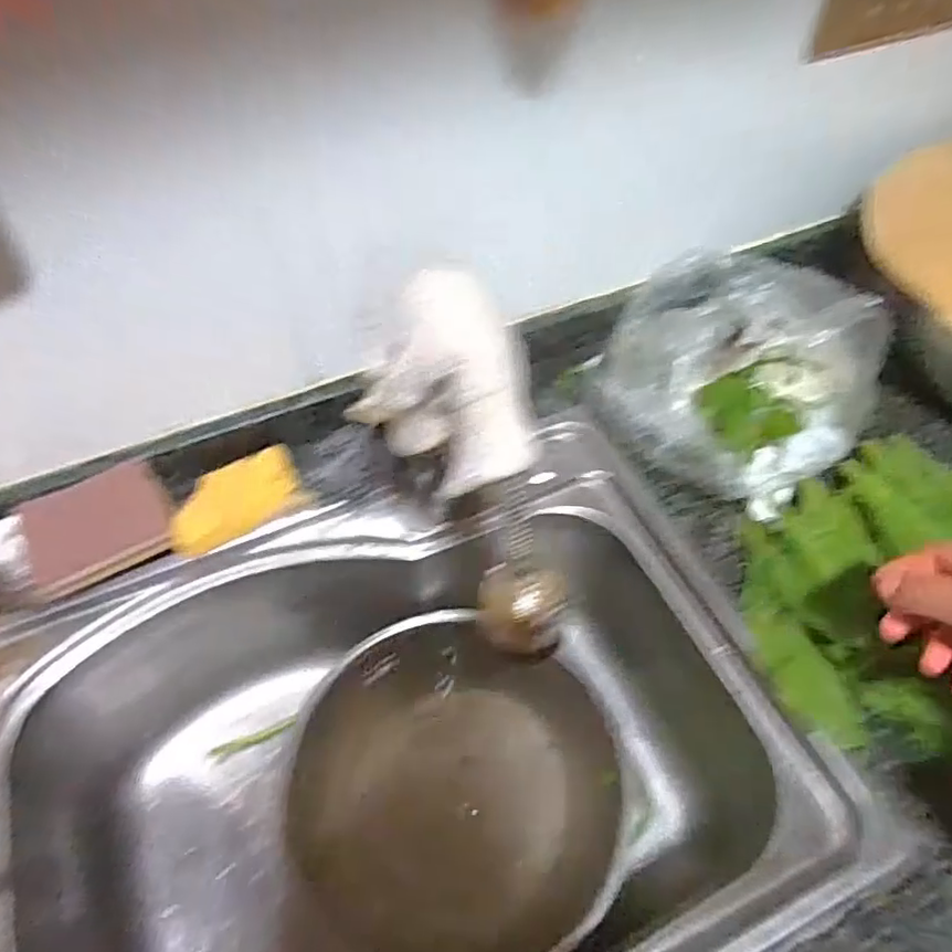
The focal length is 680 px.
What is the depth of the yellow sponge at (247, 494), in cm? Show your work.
Endpoints: (170, 530), (297, 471)
Actual span ≈ 12.1 cm
Span in pixels = sqrt((297 - 170)^2 + (530 - 471)^2) = 140 px
Depth = focal length * actual span / span in pixels = 680 * 12.1 / 140 = 58.8 cm
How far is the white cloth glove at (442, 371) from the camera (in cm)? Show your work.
Endpoints: (447, 267), (447, 502)
Actual span ≈ 11.8 cm
Span in pixels = 502 - 267 = 235 px
Depth = focal length * actual span / span in pixels = 680 * 11.8 / 235 = 34.1 cm
